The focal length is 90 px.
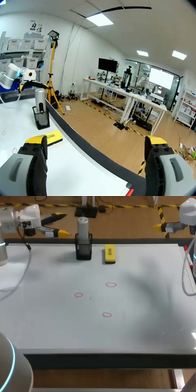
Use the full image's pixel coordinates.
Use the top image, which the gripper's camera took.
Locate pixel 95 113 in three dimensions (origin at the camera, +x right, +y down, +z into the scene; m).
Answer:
(-0.058, 0.400, 2.227)

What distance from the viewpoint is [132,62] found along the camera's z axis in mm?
5248

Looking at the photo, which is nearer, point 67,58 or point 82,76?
point 67,58

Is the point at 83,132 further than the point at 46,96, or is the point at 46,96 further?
the point at 46,96

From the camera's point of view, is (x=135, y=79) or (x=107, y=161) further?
(x=135, y=79)

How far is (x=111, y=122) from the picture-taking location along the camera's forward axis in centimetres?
194.7

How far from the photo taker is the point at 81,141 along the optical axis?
360mm

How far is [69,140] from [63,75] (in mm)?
2613

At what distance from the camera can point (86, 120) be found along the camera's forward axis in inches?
71.55

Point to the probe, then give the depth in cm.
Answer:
[40,98], 32.5 cm

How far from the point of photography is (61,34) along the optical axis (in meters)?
1.95

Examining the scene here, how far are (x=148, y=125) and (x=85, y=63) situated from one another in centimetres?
298.2

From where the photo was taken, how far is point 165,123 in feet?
7.65

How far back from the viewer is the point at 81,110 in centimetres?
219.6

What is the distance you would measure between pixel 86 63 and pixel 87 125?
7.875ft

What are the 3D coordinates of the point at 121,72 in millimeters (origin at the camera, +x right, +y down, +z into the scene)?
(1563, -1726, 5406)

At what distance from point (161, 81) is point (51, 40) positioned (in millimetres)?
2886

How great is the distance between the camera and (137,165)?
895 millimetres
